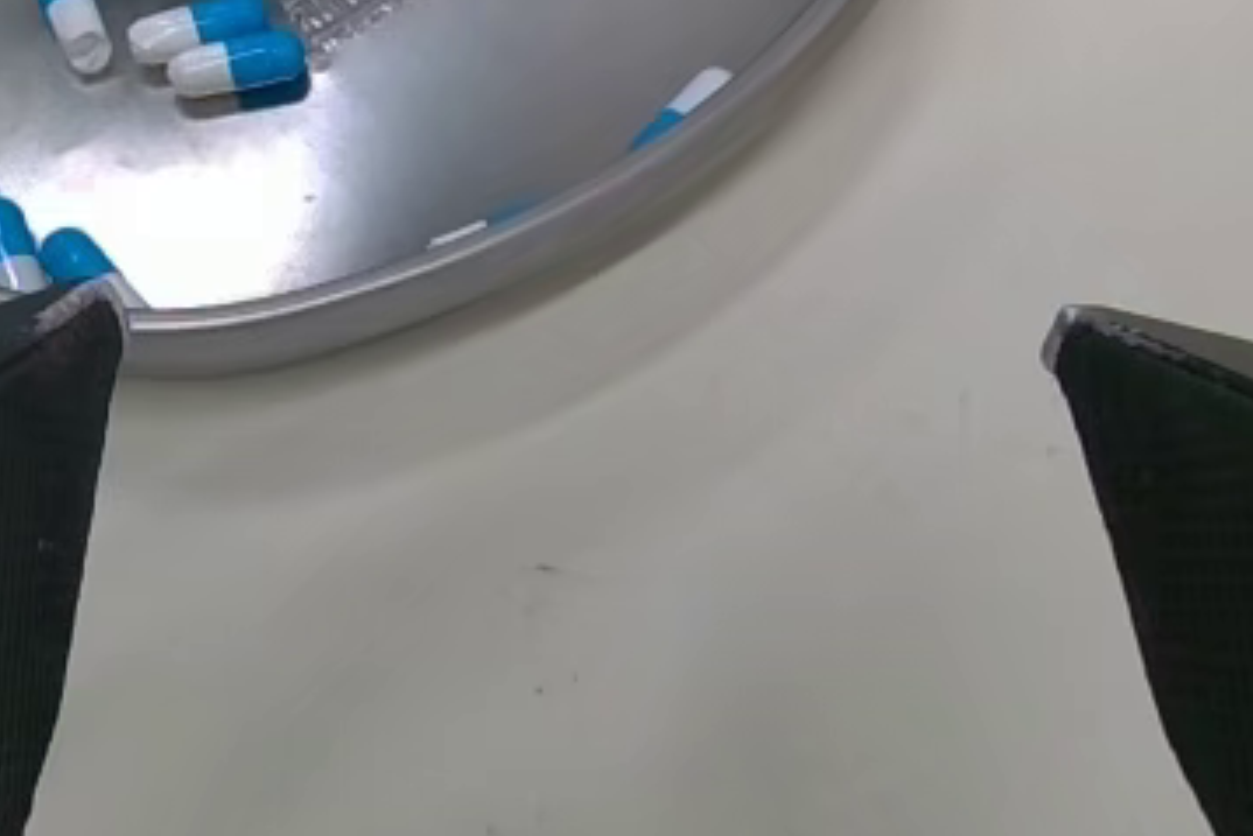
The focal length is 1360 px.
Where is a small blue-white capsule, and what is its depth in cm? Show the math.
Position in the image: (225, 15)
Opposite edges: (130, 48), (263, 4)
Apparent span = sqrt((263 - 130)^2 + (48 - 4)^2) = 140 px
True span ≈ 2.1 cm
Depth = focal length * true span / apparent span = 1360 * 2.1 / 140 = 20.4 cm
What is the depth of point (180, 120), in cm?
19.9
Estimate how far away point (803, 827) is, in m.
0.149
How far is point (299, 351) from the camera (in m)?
0.168
